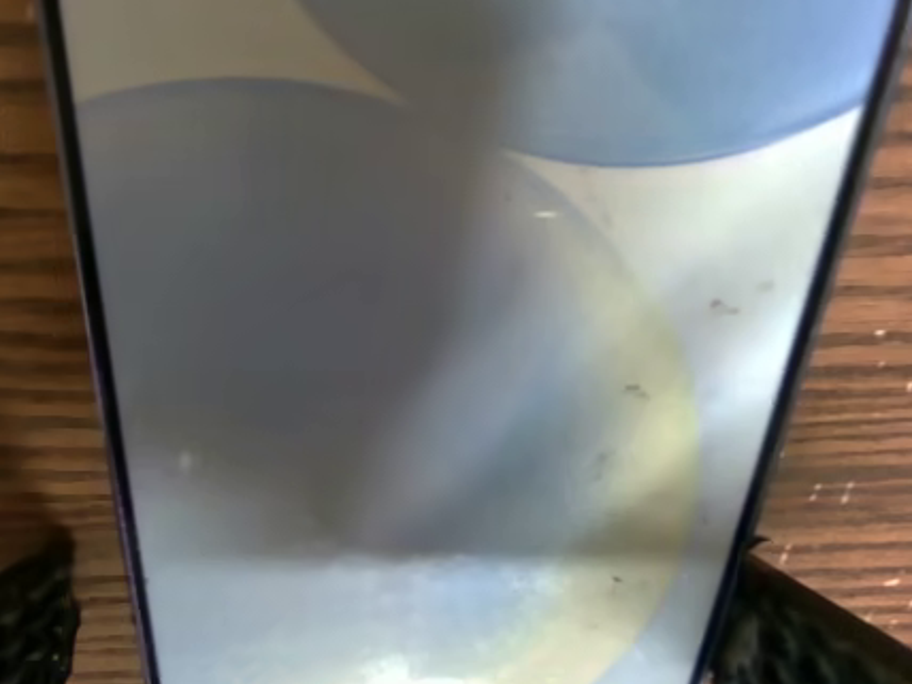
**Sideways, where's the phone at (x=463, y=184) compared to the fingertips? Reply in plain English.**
Probably 0.010 meters to the right.

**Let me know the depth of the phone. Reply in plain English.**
0.065 meters, roughly.

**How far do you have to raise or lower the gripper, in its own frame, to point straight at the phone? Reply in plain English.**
Moving 0.057 meters up aligns it.

